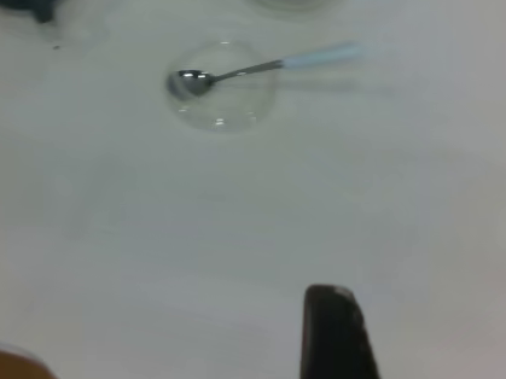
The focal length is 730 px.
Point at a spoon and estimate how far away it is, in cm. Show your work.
Position in the image: (188, 83)
Edges: (168, 88), (360, 50)
Apparent size = √((360 - 168)² + (88 - 50)²) = 196 px
Real size ≈ 15.2 cm
Distance from the camera = focal length · real size / apparent size = 730 · 15.2 / 196 = 56.6 cm
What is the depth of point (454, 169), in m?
0.517
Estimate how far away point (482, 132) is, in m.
0.531
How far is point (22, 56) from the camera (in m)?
0.577
